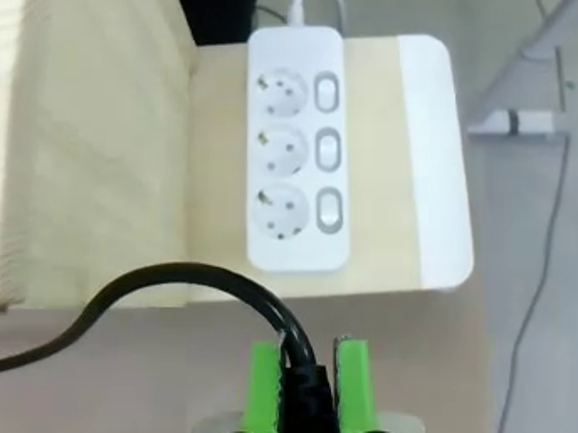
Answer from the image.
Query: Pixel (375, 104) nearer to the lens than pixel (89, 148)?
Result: no
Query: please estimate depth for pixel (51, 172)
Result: 185mm
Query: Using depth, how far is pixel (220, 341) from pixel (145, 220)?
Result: 194mm
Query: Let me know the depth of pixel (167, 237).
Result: 366mm
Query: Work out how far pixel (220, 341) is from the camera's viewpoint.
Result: 475mm
